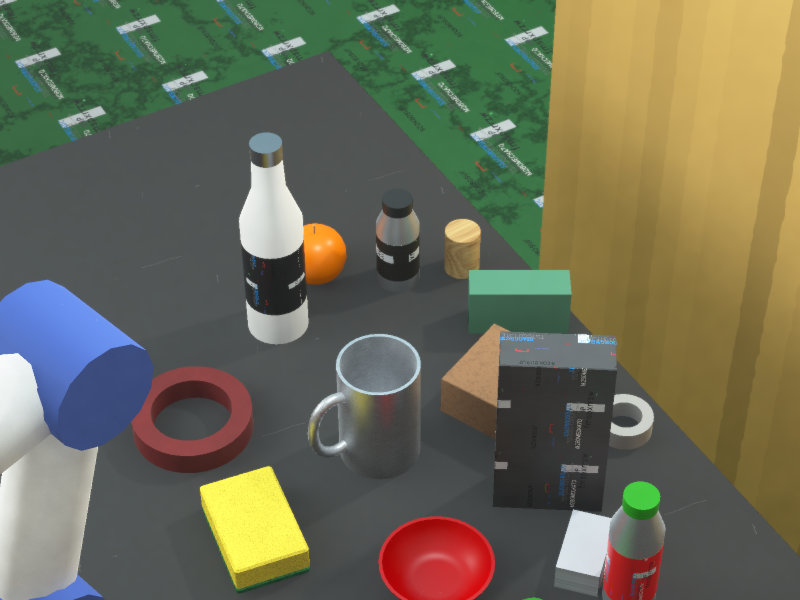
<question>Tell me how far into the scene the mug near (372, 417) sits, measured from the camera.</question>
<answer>1.66 m</answer>
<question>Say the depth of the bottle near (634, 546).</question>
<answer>1.54 m</answer>
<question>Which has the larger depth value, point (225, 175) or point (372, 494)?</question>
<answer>point (225, 175)</answer>
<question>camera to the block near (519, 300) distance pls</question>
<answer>1.82 m</answer>
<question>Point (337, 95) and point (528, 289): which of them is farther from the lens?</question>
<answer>point (337, 95)</answer>
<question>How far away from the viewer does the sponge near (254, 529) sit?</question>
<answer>1.63 m</answer>
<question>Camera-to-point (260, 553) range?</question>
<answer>1.62 m</answer>
